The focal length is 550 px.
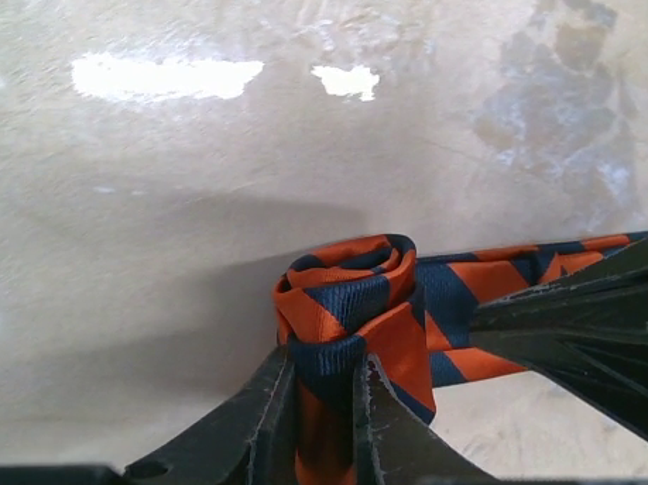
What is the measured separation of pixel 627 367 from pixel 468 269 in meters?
0.07

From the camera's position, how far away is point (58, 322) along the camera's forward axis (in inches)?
6.25

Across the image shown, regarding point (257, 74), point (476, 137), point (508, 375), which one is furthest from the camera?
point (508, 375)

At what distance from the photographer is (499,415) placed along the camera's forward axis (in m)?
0.24

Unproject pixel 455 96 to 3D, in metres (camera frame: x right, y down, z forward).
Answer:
(0.049, -0.055, 0.206)

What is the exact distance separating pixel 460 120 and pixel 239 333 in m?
0.11

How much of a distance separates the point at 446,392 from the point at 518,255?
0.06 meters

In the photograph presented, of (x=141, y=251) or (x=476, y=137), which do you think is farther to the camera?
(x=476, y=137)

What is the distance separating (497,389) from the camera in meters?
0.24

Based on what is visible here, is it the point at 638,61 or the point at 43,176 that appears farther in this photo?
the point at 638,61

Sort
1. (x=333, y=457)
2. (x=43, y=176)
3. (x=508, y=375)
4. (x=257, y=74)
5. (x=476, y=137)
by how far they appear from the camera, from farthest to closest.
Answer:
1. (x=508, y=375)
2. (x=476, y=137)
3. (x=257, y=74)
4. (x=43, y=176)
5. (x=333, y=457)

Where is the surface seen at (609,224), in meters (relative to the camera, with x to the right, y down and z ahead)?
(0.136, -0.008, 0.255)

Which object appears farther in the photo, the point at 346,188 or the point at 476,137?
the point at 476,137

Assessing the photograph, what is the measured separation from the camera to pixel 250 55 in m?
0.17

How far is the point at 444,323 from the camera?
203 mm

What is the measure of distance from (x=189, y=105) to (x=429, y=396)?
116mm

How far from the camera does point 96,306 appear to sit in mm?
163

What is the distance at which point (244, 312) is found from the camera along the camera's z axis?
0.18m

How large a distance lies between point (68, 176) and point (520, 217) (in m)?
0.17

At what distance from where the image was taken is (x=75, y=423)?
0.540 ft

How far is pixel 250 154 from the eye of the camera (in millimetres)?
176

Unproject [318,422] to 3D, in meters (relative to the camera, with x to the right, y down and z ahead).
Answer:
(-0.001, 0.042, 0.127)

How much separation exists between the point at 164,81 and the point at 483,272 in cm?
13.0
